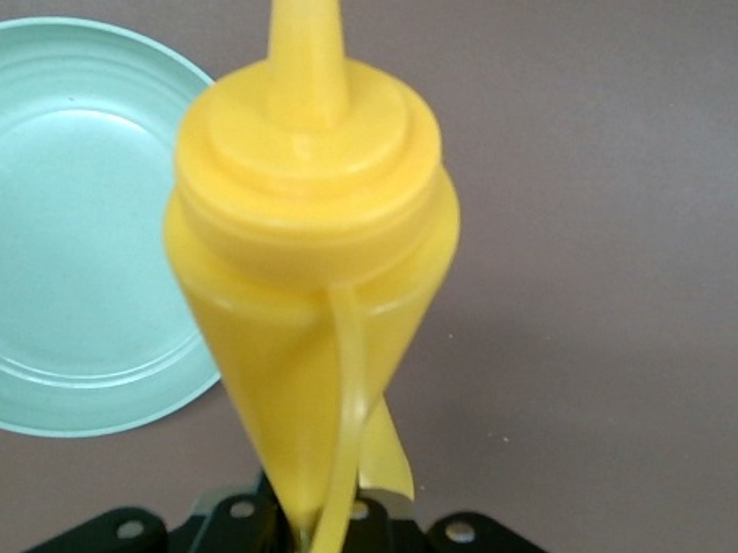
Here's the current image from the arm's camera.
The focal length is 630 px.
From where the picture was taken, point 379,230 is about 10 centimetres away.
Of point 366,460 and point 405,315, the one nearer the lens is point 405,315.
In this photo, of point 464,364 and point 124,141, the one closer to the camera is point 124,141.
